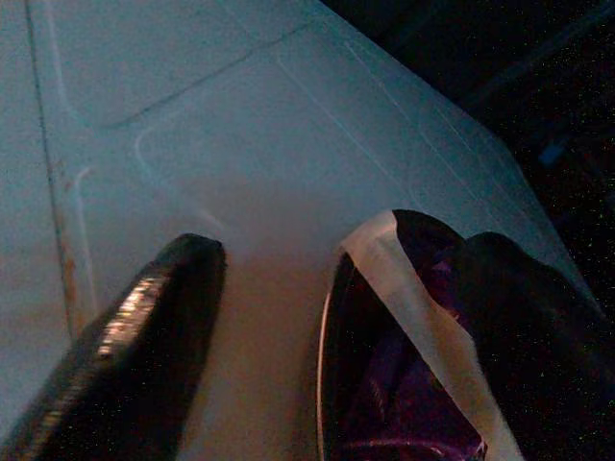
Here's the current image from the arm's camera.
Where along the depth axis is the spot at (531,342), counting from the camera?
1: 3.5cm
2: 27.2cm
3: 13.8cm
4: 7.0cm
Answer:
4
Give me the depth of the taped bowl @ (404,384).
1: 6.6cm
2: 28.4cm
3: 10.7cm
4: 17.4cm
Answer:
3
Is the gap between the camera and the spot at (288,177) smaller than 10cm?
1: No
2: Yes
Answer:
1
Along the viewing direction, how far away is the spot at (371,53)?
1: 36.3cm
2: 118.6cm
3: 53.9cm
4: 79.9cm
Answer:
1
